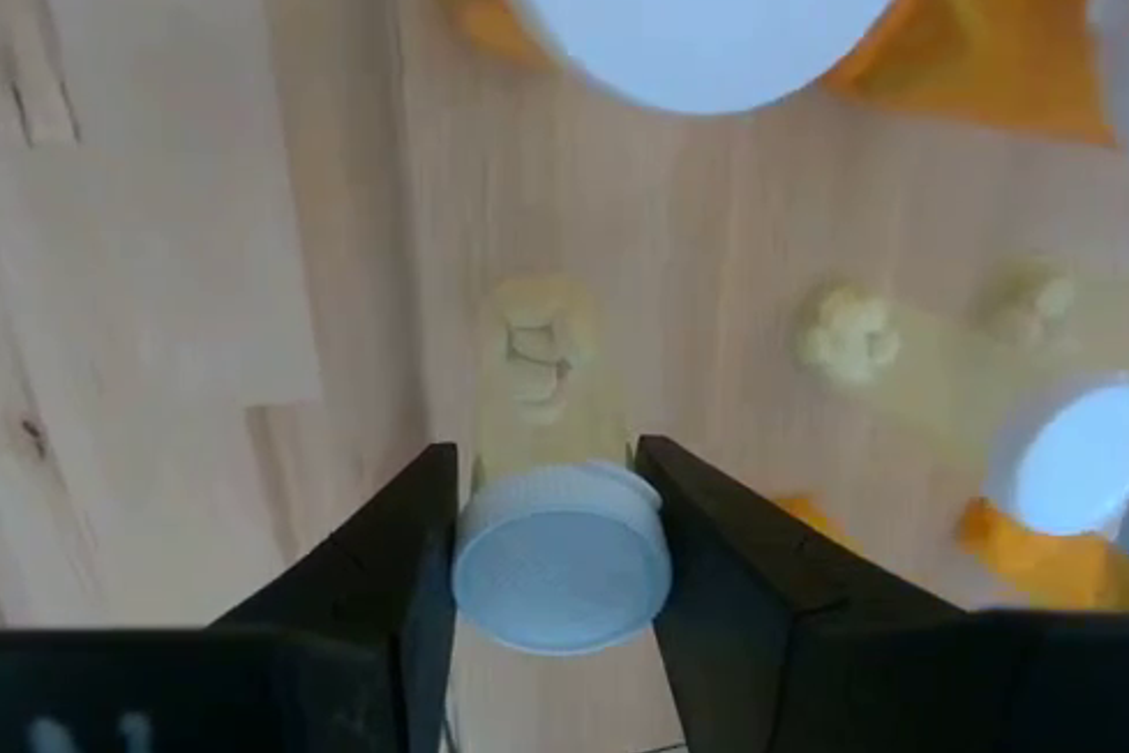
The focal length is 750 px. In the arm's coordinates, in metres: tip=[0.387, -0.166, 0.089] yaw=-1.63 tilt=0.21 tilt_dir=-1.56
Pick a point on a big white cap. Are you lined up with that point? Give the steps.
Big white cap: at (1081, 446)
Spot straight below the gripper: (540, 473)
Error right in the image ≈ 0.079 m
Error up in the image ≈ 0.004 m
Image right, in the arm's axes = (cos(yaw), sin(yaw)) = (cos(-1.63), sin(-1.63)) = (-0.059, -0.998)
Image up, in the arm's axes = (-sin(yaw), cos(yaw)) = (0.998, -0.059)
Move = error right × image right + error up × image up = 0.079 × (-0.059, -0.998) + 0.004 × (0.998, -0.059) = (-0.001, -0.079) m
Goal = tip + move = (0.387, -0.166) + (-0.001, -0.079) = (0.386, -0.245) m
Distance to move = √((-0.001)² + (-0.079)²) = 0.079 m
Lined up (within 0.02 m)? 0.079 ≥ 0.02, so no
